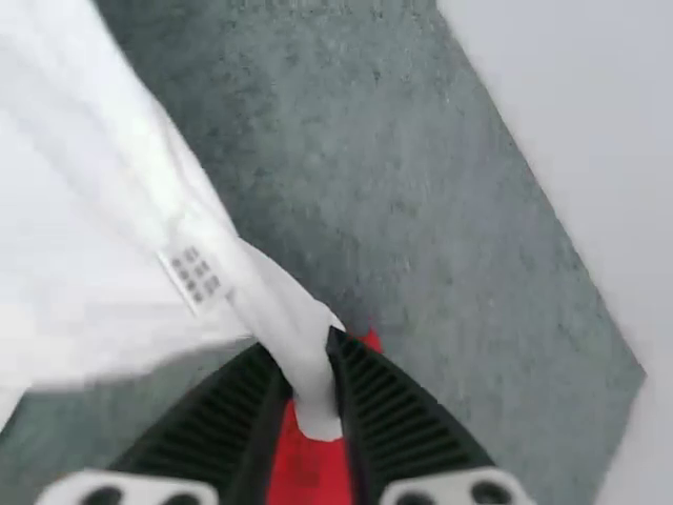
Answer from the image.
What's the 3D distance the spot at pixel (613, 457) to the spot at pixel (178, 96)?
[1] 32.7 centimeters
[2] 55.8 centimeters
2
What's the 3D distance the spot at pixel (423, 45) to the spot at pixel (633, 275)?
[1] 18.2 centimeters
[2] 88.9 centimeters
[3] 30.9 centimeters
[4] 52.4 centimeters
3
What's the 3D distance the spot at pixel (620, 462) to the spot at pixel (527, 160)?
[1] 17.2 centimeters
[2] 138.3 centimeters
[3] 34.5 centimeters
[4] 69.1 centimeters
3
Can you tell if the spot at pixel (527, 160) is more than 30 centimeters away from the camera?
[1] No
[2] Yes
2
